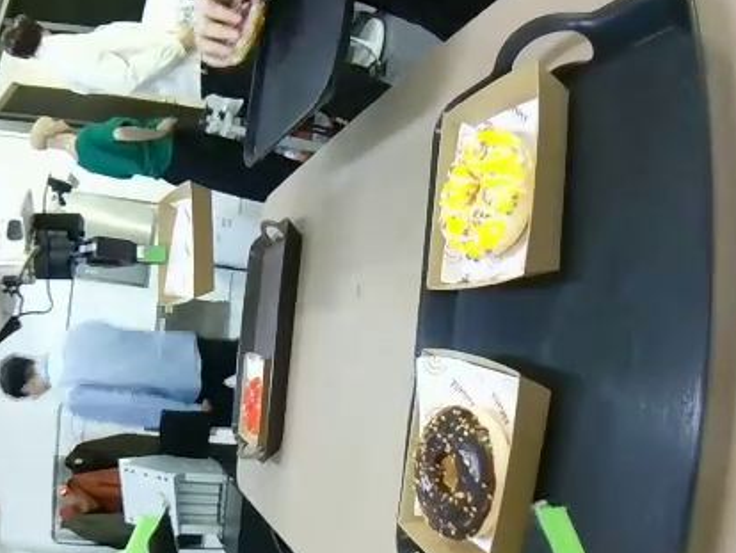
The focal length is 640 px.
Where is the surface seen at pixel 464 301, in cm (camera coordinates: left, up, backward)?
(-7.6, -1.9, -50.5)

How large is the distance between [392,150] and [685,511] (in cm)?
52.3

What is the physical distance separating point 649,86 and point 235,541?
183.0cm

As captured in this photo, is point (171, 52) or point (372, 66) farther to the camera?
point (372, 66)

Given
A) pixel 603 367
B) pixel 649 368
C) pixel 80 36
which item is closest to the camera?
pixel 649 368

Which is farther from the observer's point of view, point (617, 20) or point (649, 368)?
point (617, 20)

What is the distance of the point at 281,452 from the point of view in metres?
0.94

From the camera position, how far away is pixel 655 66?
1.117 feet

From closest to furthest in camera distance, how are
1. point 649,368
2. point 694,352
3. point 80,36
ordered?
point 694,352, point 649,368, point 80,36

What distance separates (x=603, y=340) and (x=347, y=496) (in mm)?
423

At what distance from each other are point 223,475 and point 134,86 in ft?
4.88

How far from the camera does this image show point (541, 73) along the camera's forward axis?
39.6 cm

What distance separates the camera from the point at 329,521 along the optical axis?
0.72 meters

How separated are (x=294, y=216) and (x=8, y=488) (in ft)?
12.28

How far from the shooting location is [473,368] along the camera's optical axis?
16.84 inches

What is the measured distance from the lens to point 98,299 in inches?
162.02

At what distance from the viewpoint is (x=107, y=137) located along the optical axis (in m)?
2.73

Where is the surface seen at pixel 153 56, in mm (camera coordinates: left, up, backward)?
(796, 850, -2268)

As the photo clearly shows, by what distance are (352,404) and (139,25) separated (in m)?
2.15

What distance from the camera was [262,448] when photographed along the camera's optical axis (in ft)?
3.10

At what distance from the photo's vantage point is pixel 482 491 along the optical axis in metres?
0.39

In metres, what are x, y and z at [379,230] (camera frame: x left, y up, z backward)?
(-0.013, 0.051, -0.707)

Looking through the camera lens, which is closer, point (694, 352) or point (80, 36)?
point (694, 352)
